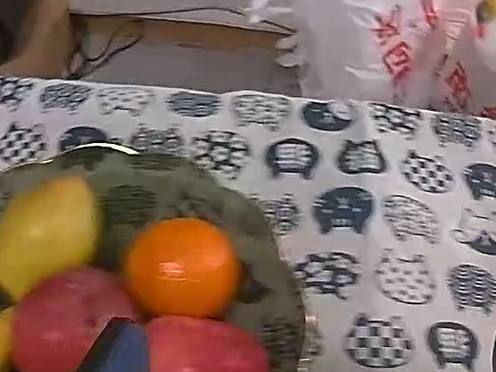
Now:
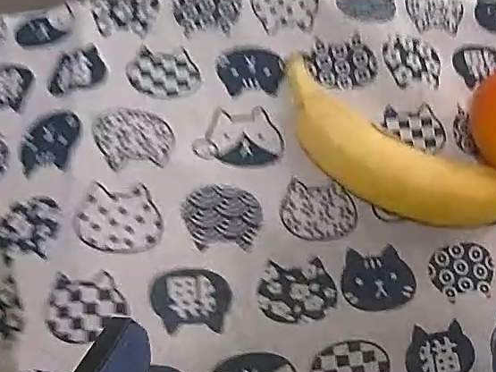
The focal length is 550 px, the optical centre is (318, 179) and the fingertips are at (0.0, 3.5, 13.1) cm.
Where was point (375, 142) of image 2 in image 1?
out of view
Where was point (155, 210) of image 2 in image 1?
[429, 276]
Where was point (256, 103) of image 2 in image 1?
[492, 207]
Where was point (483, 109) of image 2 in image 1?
out of view
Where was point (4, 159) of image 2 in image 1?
[295, 215]
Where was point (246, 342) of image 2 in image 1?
out of view
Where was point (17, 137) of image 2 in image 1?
[308, 200]
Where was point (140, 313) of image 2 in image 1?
[421, 351]
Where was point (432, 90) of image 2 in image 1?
out of view
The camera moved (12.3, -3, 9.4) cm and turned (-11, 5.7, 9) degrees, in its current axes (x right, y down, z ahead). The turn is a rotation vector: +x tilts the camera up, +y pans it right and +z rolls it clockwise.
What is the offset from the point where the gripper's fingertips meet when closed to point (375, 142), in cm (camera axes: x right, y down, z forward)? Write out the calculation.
Match in image 1: out of view, so can't triangulate
Estimated depth ≈ 29.0 cm
Right of the camera = (x - centre x) * depth / focal length = (375 - 318) * 29.0 / 550 = 3.0 cm
Down from the camera = (y - centre y) * depth / focal length = (142 - 179) * 29.0 / 550 = -2.0 cm
Offset = (right, down, depth) - fingertips = (3.0, -2.0, 29.0) - (0.0, 3.5, 13.1) = (3.0, -5.5, 15.9) cm
Between the fingers? no
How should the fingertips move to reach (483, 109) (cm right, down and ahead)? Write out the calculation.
Match in image 1: out of view, so can't triangulate
Estimated depth ≈ 30.5 cm
Right of the camera ≈ 9.5 cm
Down from the camera ≈ -4.0 cm
Offset = (right, down, depth) - fingertips = (9.5, -4.0, 30.5) - (0.0, 3.5, 13.1) = (9.5, -7.5, 17.4) cm
Between the fingers? no
